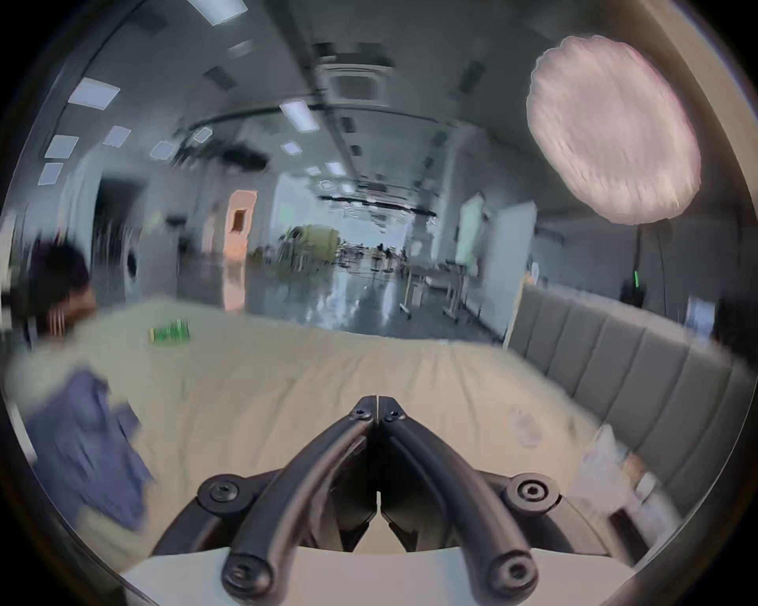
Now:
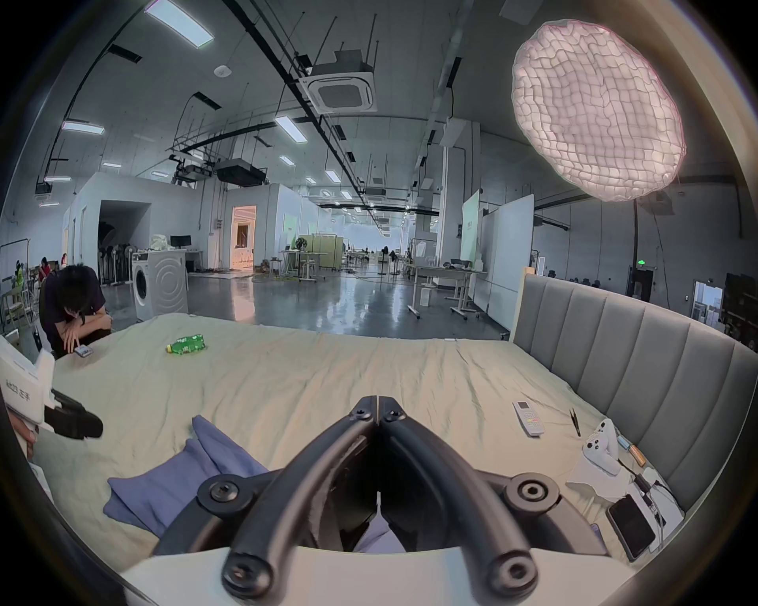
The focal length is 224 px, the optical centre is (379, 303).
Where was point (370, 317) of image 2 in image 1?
[361, 312]
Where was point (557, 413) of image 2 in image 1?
[554, 419]
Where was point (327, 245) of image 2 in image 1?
[323, 238]
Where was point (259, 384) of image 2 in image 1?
[245, 377]
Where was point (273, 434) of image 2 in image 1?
[258, 433]
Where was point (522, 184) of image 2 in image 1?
[522, 194]
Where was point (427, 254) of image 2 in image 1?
[422, 254]
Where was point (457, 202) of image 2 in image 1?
[457, 205]
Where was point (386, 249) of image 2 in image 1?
[381, 246]
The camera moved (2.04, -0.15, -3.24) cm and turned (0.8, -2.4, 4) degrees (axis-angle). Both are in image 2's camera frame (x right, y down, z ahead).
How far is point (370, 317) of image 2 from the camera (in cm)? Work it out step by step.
Match in image 1: (361, 312)
Lens distortion: small
With the camera's turn undone = (361, 312) rotated by (-0.8, 2.4, -4) degrees = (371, 316)
Disparity in x = 371 - 370 = 1 px, too small to triangulate
Estimated depth ≈ 308.5 cm
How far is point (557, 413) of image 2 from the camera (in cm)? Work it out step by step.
Match in image 1: (554, 419)
Lens distortion: too large to triangulate
Estimated depth ≈ 44.8 cm
